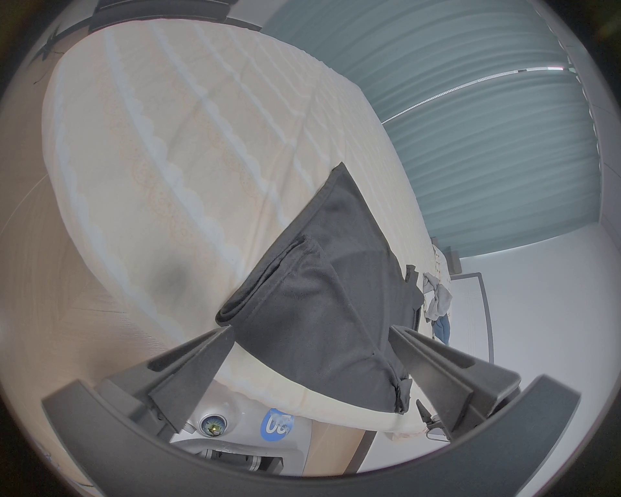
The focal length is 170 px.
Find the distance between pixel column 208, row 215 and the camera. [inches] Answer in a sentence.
Pixel column 208, row 215 sits 4.9 in from the camera.
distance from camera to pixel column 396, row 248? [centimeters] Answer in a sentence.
Seen from the camera, pixel column 396, row 248 lies at a depth of 45.9 cm.
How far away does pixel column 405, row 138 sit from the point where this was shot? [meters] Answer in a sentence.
The camera sees pixel column 405, row 138 at a depth of 1.165 m.
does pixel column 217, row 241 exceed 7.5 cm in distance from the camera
Yes
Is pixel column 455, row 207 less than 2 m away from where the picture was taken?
Yes
